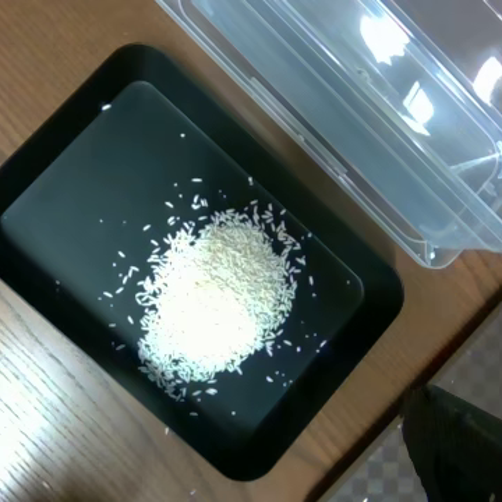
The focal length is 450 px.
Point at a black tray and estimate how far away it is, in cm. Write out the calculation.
Position in the image: (138, 137)
Edge pixels: (40, 128), (334, 390)
Size in the image = sqrt((334 - 40)^2 + (390 - 128)^2) = 394 px
True size: about 28.7 cm
Distance = focal length * true size / size in the image = 450 * 28.7 / 394 = 32.8 cm
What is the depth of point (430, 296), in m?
0.368
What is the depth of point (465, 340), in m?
0.369
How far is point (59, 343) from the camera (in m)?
0.337
